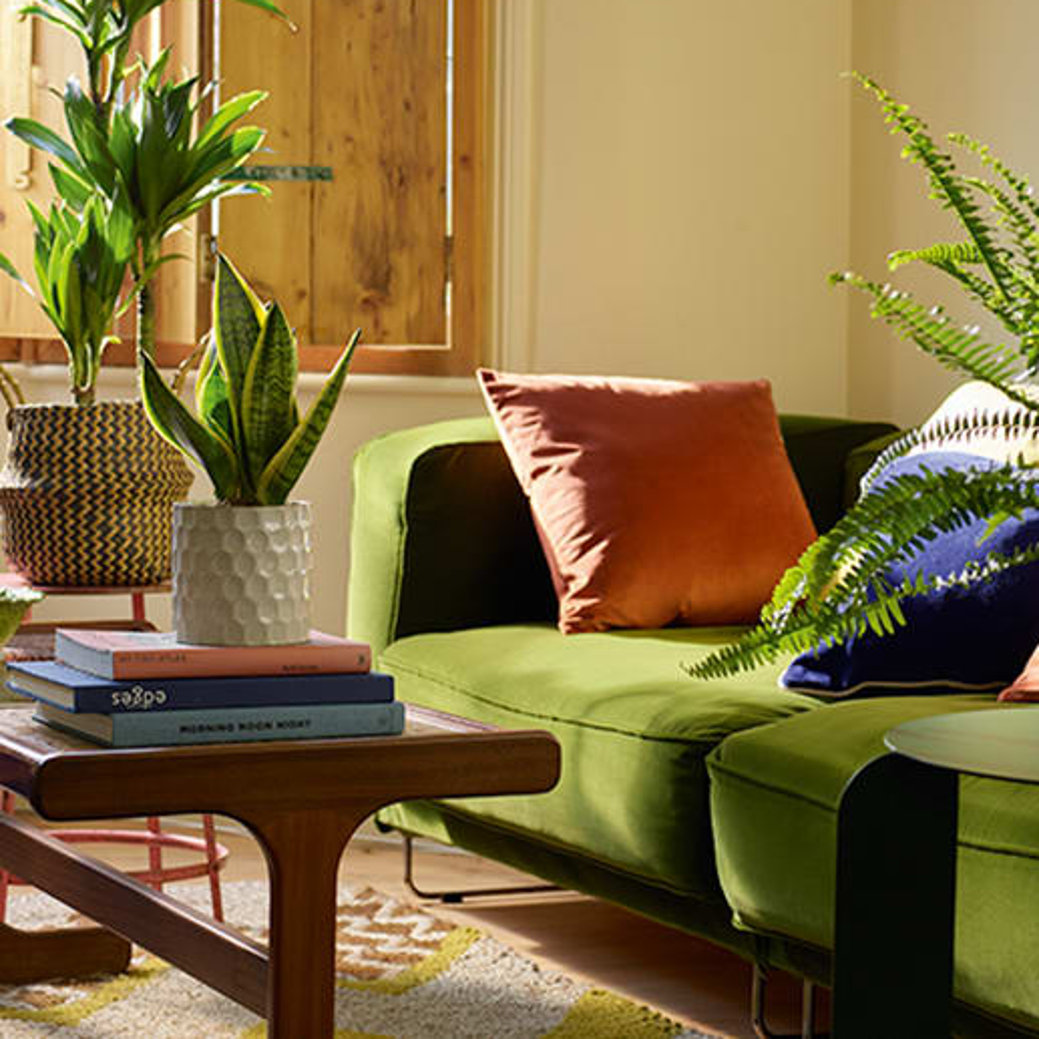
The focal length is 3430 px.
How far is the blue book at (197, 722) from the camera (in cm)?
308.1
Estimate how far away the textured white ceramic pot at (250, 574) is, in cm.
317.6
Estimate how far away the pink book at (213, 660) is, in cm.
310.7
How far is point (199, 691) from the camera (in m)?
3.090
